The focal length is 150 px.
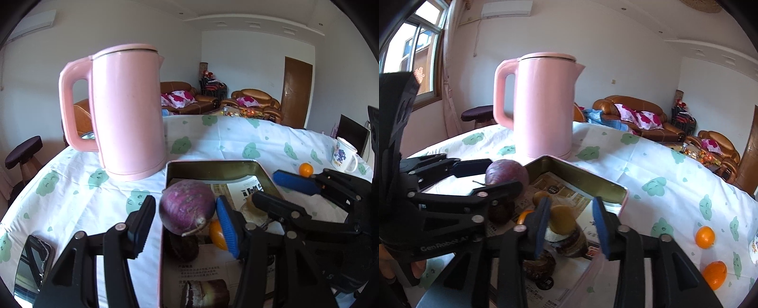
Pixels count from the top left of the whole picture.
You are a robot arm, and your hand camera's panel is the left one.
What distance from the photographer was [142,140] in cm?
23.3

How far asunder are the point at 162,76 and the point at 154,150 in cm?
323.6

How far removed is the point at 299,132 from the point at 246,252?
0.49 meters

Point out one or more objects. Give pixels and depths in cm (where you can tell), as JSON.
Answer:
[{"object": "phone", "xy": [31, 267]}, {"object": "mug", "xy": [343, 155]}, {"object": "purple passion fruit", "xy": [187, 209], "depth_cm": 9.9}, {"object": "pink-rimmed metal tray", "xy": [213, 167], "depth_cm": 22.9}, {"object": "tall pink kettle", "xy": [125, 109], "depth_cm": 19.4}]

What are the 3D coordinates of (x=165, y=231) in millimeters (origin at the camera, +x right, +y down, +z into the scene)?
(-19, 66, 126)

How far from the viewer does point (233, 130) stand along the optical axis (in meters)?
0.37

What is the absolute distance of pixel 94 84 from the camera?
165mm

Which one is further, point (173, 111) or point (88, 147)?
point (173, 111)

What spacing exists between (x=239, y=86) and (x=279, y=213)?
4.43 m

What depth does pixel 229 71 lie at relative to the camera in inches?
139.08

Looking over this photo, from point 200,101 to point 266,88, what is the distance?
2053mm

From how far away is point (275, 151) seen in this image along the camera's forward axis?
34.4cm

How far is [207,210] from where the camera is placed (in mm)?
102

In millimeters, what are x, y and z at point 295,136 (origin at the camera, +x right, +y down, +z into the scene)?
(355, -81, 360)

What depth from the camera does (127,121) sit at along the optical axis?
0.20 metres

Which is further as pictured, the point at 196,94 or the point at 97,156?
the point at 196,94

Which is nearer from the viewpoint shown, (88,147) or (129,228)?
(129,228)

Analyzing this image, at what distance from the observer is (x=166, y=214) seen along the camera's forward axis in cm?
10.3
